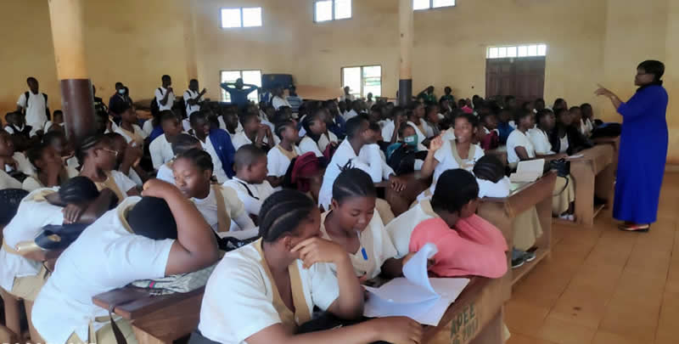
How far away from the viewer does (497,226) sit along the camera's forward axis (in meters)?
3.27

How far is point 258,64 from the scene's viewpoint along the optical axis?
17.0m

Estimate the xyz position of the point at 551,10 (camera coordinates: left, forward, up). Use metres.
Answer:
(-5.05, 11.90, 3.84)

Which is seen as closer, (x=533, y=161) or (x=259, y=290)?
(x=259, y=290)

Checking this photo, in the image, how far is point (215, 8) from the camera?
17.1 meters

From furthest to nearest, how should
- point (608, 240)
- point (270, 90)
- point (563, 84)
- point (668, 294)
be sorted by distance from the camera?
point (270, 90) > point (563, 84) > point (608, 240) > point (668, 294)

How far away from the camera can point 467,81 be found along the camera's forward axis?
13383 millimetres

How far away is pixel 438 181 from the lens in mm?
2271

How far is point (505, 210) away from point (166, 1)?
13.4 metres

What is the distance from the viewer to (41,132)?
20.9 feet

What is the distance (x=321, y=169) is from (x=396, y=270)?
2.50 m

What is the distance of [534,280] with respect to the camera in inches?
151

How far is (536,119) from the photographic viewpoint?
5.74 metres

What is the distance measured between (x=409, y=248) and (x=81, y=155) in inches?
89.1

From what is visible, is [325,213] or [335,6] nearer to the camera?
[325,213]

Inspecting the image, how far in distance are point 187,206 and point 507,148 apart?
422 cm

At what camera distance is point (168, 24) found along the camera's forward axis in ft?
46.4

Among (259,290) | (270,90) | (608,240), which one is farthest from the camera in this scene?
(270,90)

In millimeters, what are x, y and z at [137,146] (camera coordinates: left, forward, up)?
(2012, 4980, 254)

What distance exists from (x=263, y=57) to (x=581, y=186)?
530 inches

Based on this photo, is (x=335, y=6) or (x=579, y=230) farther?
(x=335, y=6)

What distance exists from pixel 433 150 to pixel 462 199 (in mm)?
1447

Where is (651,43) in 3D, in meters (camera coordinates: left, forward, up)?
(-5.17, 8.27, 2.12)
